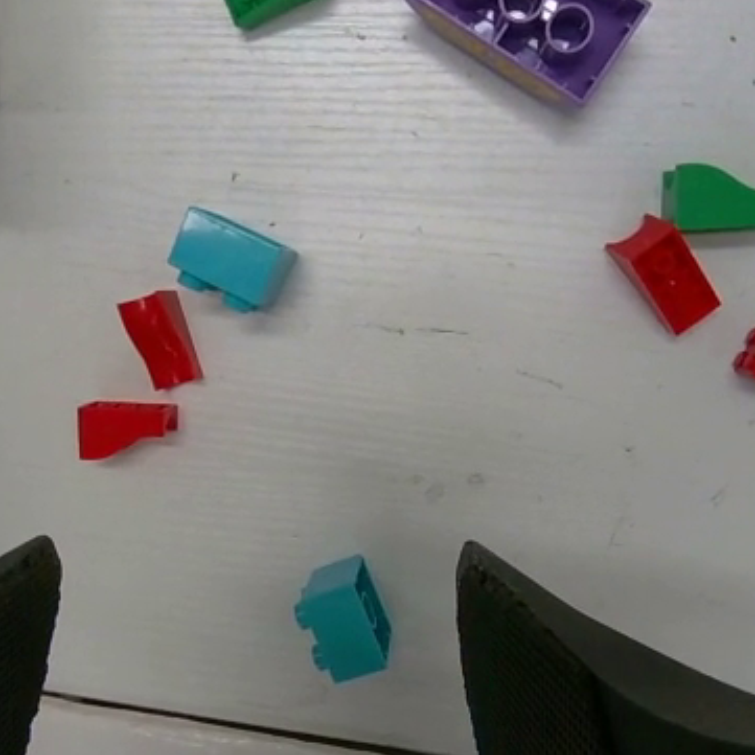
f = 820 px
Operator: Hey, is the purple lego at (546,19) off to the left of your fingertips? (yes/no)
Robot: no
Operator: what's the camera-frame offset from the green lego at (703,197) to the purple lego at (546,19) (left/right, up/down, forward/back)?
Robot: 0.049 m to the left, 0.048 m up, 0.007 m back
